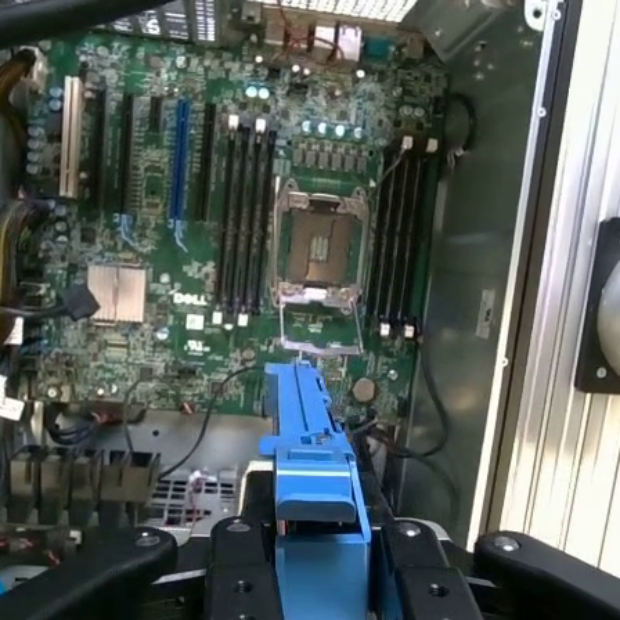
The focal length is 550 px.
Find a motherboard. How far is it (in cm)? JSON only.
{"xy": [237, 190], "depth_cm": 42.8}
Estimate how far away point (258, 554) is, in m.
0.096
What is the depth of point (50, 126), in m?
0.407
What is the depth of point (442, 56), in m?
0.385
